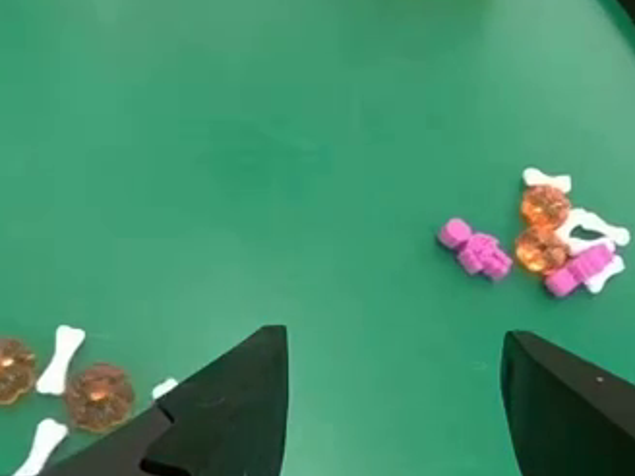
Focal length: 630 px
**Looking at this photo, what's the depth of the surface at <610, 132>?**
14.1in.

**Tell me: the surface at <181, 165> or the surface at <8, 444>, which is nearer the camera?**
The surface at <8, 444>.

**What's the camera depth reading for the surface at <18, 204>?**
10.2in.

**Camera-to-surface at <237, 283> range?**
10.3in.

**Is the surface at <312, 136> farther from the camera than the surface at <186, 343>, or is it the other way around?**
The surface at <312, 136>.

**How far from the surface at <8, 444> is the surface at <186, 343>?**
2.7in.

